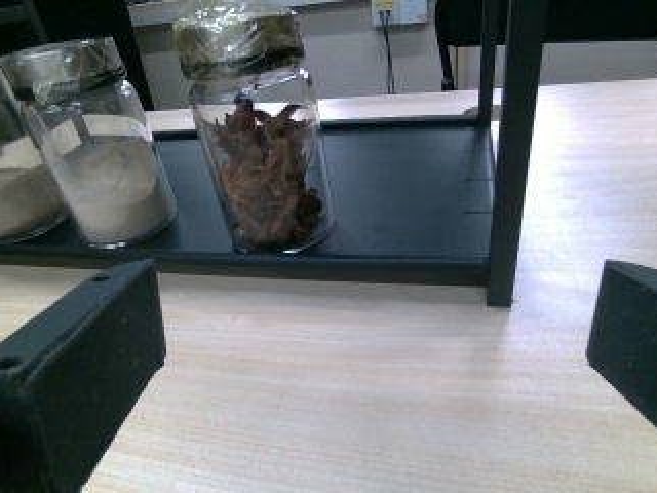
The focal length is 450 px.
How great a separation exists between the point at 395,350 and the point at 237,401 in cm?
7.6

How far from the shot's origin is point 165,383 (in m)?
0.210

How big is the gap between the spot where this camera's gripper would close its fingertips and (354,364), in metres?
0.106

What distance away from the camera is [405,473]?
15.8 centimetres

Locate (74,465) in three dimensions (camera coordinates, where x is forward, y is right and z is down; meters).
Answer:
(0.065, -0.037, 0.032)

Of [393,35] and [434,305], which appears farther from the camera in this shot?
[393,35]

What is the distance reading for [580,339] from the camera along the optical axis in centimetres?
20.3

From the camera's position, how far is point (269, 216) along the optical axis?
256 mm

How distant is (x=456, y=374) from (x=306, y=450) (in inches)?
2.84

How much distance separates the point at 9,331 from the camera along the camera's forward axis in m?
0.268

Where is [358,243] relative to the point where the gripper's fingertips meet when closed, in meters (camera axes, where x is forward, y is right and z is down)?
(0.158, 0.008, -0.009)

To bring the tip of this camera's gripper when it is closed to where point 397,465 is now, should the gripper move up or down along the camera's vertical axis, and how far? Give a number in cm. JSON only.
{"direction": "down", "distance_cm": 7.3}

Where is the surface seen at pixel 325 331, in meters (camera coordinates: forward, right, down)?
(0.228, -0.001, 0.043)

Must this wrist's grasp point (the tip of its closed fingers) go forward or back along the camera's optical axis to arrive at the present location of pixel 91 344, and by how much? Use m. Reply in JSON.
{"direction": "back", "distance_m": 0.043}

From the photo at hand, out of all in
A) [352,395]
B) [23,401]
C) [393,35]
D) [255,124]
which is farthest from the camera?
[393,35]

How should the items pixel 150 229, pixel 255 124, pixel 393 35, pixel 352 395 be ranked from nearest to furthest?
pixel 352 395, pixel 255 124, pixel 150 229, pixel 393 35

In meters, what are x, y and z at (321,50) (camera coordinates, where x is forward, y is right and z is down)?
(1.729, -0.027, -0.761)

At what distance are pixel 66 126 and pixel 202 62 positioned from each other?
0.112 meters

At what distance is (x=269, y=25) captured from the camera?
0.692ft

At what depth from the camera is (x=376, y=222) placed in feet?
0.947

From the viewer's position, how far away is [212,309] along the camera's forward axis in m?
0.258

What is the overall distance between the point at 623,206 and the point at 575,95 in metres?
0.273

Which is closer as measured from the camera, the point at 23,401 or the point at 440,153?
the point at 23,401

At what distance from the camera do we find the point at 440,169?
0.346m

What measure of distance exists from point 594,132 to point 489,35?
0.138 metres

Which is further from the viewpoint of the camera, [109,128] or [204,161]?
[204,161]

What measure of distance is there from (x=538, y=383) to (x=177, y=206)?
27.9 cm
